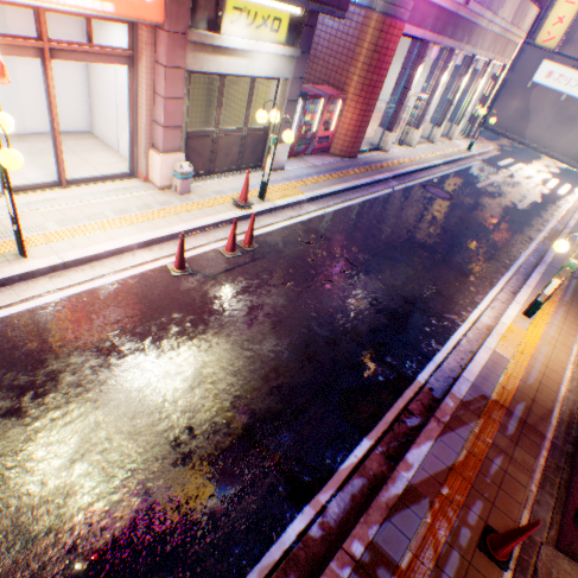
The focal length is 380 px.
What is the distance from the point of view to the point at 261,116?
9.33 metres

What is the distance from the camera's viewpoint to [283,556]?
412 centimetres

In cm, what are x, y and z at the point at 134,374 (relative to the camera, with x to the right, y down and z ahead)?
(-225, 127, 554)

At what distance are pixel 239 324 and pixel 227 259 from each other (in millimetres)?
2031

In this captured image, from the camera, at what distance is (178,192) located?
959 centimetres

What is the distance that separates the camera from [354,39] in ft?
44.0

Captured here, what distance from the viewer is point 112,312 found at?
6.37 m

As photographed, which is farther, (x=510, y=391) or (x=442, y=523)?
(x=510, y=391)

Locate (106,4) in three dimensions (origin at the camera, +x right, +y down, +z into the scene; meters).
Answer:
(-3.06, -4.75, 6.84)

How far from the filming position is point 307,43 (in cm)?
1060

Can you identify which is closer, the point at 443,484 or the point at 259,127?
the point at 443,484

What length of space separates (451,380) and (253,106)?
968 centimetres

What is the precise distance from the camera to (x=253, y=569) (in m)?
3.95

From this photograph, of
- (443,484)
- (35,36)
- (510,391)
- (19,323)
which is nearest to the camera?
(443,484)

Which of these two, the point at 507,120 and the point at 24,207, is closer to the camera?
the point at 24,207

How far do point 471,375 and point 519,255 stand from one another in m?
7.83

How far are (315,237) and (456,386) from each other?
521 cm

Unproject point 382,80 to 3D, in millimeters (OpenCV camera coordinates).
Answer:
(3377, -7407, 14125)

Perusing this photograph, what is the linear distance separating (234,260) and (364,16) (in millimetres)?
10045

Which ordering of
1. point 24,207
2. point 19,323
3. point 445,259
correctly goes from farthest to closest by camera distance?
point 445,259 > point 24,207 > point 19,323

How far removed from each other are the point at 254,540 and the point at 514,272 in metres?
11.2

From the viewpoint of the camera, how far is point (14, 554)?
3590mm

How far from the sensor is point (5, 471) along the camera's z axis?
4143mm
